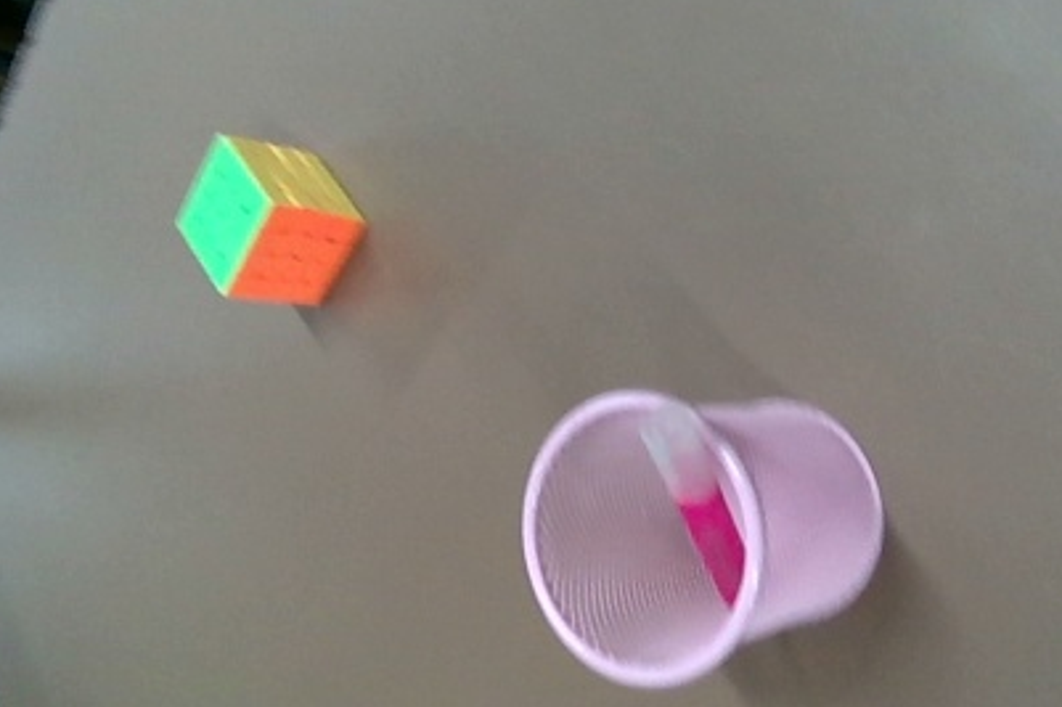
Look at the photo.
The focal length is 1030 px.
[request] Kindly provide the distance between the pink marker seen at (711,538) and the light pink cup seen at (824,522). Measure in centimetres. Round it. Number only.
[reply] 4
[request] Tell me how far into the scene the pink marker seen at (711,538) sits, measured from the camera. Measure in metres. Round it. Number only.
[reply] 0.34
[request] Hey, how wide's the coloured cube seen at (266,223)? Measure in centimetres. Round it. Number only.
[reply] 9
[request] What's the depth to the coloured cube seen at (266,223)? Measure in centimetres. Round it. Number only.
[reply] 50
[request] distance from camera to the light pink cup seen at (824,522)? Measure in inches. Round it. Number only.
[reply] 13
